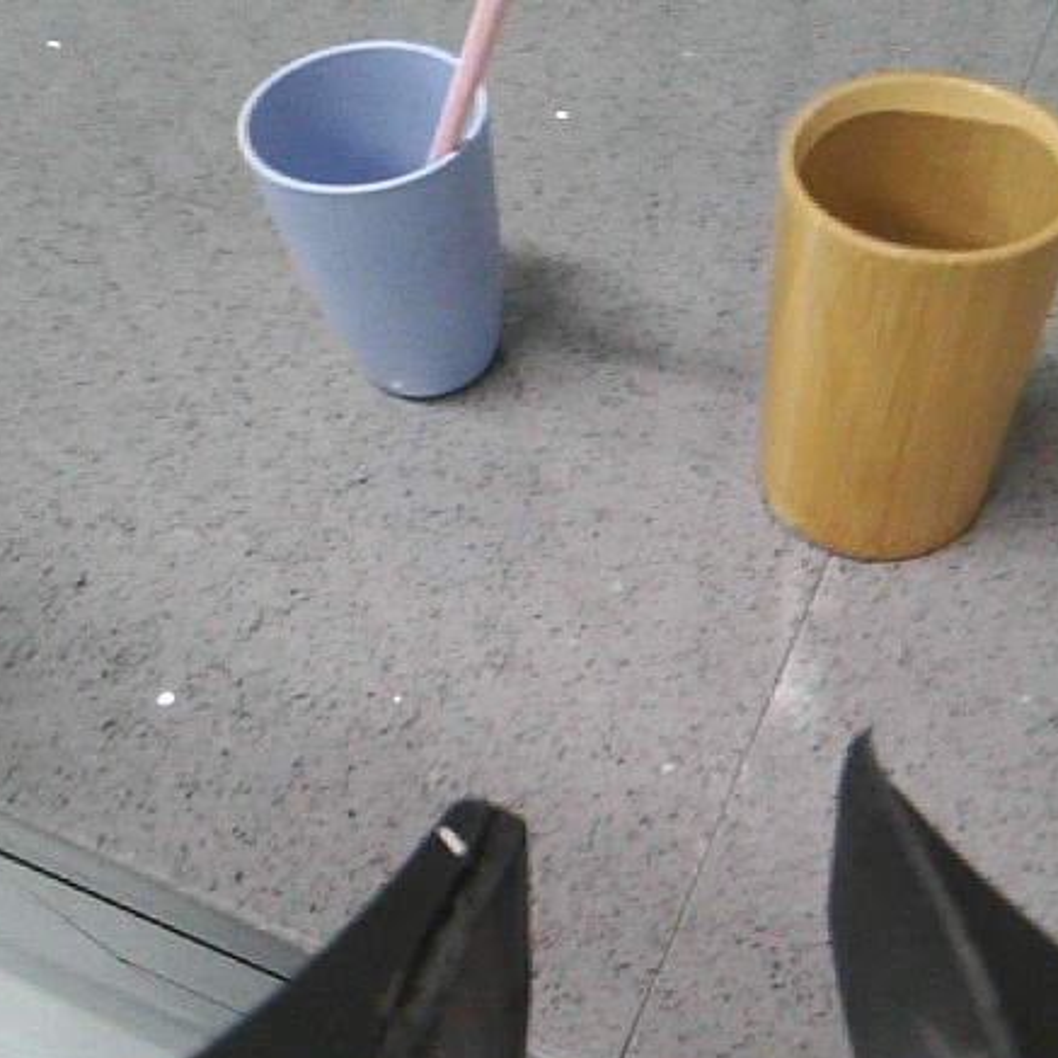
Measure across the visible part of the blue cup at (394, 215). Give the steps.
True span ≈ 7.1 cm
Edge pixels: (299, 263), (492, 167)
Span in pixels = √((492 - 299)² + (263 - 167)²) = 216 px
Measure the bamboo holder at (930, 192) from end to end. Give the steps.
True span ≈ 14.7 cm
Edge pixels: (809, 538), (965, 79)
Span in pixels = √((965 - 809)² + (538 - 79)²) = 485 px
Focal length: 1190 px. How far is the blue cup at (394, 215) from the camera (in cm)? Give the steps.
Distance = focal length × true span / span in pixels = 1190 × 7.1 / 216 = 39.1 cm
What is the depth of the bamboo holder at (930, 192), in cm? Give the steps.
Distance = focal length × true span / span in pixels = 1190 × 14.7 / 485 = 36.1 cm
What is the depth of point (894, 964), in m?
0.092
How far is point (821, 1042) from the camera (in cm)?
31.6
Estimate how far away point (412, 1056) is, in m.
0.075
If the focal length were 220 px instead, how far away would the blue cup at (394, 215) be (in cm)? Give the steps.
Distance = focal length × true span / span in pixels = 220 × 7.1 / 216 = 7.2 cm
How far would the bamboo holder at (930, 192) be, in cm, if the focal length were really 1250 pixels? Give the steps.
Distance = focal length × true span / span in pixels = 1250 × 14.7 / 485 = 37.9 cm
